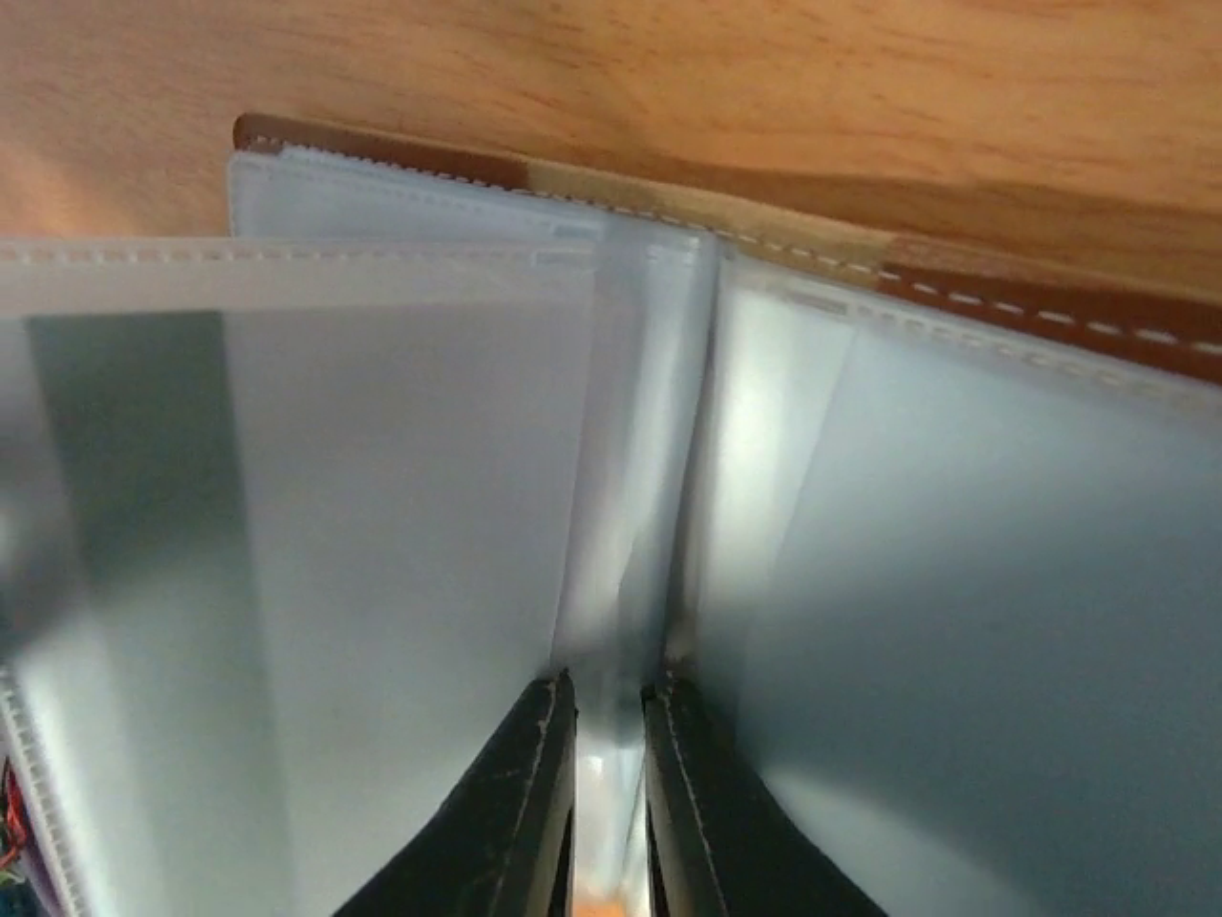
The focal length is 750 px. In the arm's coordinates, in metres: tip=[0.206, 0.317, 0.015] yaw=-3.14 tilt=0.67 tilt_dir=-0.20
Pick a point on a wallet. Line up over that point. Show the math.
Wallet: pixel (485, 421)
Where the gripper would land: (610, 719)
Error right in the picture ≈ -0.008 m
Error up in the picture ≈ 0.040 m
Picture right, in the arm's axes = (cos(yaw), sin(yaw)) = (cos(-3.14), sin(-3.14)) = (-1.000, -0.002)
Picture up, in the arm's axes = (-sin(yaw), cos(yaw)) = (0.002, -1.000)
Move = error right · picture right + error up · picture up = -0.008 · (-1.000, -0.002) + 0.040 · (0.002, -1.000) = (0.008, -0.040) m
New position = tip + move = (0.206, 0.317) + (0.008, -0.040) = (0.214, 0.277) m
Distance to move = √(0.008² + (-0.040)²) = 0.041 m
Lined up to begin with (within 0.02 m)? 0.041 ≥ 0.02, so no
